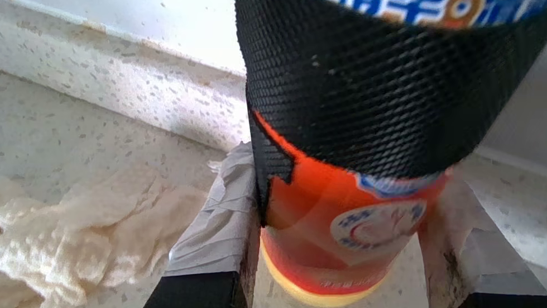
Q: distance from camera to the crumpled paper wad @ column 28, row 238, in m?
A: about 0.132 m
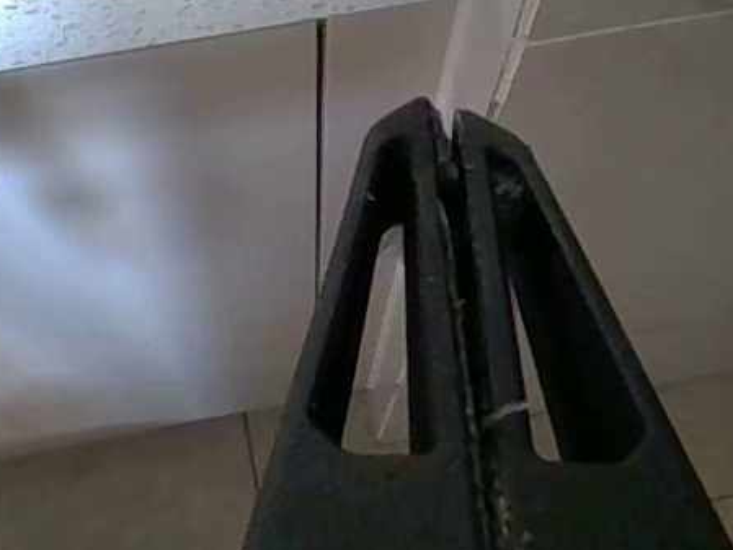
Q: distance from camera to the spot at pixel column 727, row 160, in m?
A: about 0.504 m
